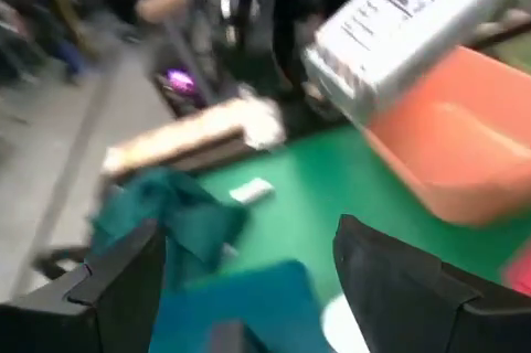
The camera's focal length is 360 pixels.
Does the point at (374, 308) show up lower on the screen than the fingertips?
yes
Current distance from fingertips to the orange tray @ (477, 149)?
41.5 cm
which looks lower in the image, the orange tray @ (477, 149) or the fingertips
the fingertips
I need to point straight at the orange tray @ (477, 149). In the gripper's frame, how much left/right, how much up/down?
right by 28.8 cm, down by 5.7 cm
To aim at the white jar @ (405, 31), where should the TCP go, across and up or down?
right by 7.2 cm, up by 6.1 cm
